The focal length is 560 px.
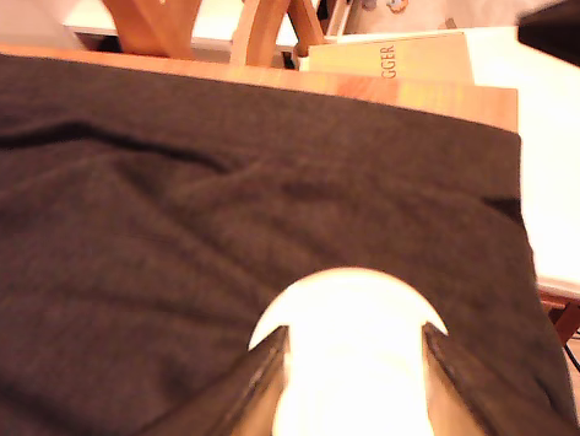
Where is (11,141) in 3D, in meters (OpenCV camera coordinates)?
(-0.185, -0.051, 0.387)

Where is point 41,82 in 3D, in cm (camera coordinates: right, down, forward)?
(-17.8, -9.7, 41.4)

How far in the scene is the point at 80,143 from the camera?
38.5 centimetres

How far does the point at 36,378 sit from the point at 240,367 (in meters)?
0.236

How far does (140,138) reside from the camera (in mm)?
375

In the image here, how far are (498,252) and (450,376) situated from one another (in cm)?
22.9

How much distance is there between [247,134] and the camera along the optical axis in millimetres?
377

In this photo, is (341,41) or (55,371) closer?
(55,371)

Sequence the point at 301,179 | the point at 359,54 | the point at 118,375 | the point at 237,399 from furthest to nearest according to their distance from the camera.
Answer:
the point at 359,54, the point at 301,179, the point at 118,375, the point at 237,399

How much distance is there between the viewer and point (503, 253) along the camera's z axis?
312 mm

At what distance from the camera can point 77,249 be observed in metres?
0.342

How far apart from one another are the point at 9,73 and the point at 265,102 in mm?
191

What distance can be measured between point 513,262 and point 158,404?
20.5 centimetres

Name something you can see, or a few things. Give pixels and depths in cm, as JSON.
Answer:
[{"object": "table", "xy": [182, 202], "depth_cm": 35.2}]

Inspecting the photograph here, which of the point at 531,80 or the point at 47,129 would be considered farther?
the point at 531,80

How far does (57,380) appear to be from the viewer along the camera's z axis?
301mm

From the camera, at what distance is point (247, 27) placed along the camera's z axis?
0.531 meters

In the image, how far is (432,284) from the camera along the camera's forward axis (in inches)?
12.02
